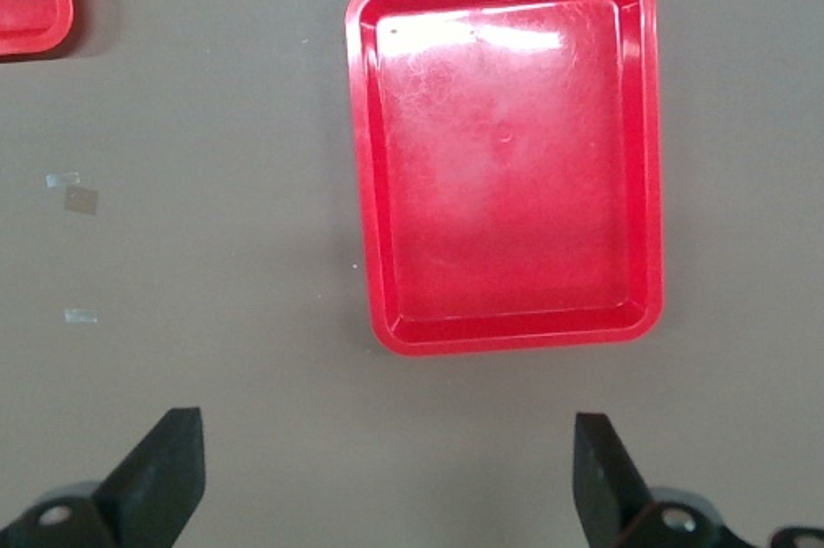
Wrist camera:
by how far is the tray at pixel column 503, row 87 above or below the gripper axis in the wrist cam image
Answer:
That's 110mm up, gripper frame.
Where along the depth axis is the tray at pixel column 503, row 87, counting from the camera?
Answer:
It's 569mm away.
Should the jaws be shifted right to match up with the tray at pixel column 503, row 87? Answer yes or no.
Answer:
yes
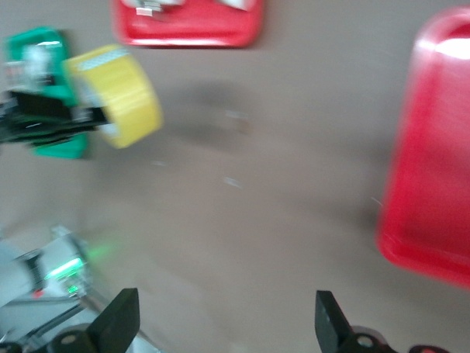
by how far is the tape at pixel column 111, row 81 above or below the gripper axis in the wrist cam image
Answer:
That's 163mm up, gripper frame.
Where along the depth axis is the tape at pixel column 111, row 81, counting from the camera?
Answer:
It's 355mm away.
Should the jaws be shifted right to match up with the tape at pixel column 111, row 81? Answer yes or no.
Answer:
no
